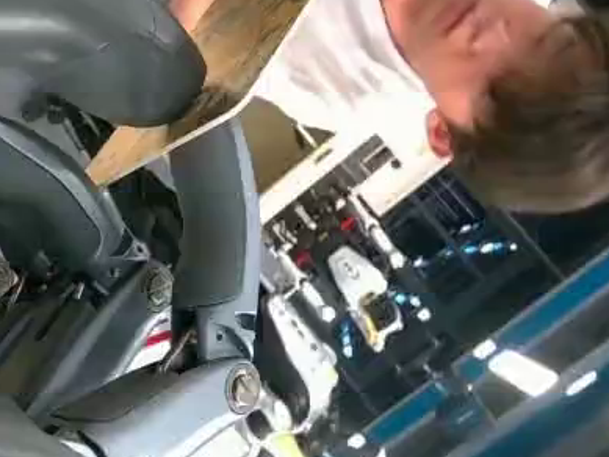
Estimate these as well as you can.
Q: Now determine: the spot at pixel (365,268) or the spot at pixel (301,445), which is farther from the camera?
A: the spot at pixel (365,268)
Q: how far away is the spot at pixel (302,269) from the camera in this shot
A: 4.26 meters
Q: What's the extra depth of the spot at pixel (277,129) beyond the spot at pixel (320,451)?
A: 0.65 meters
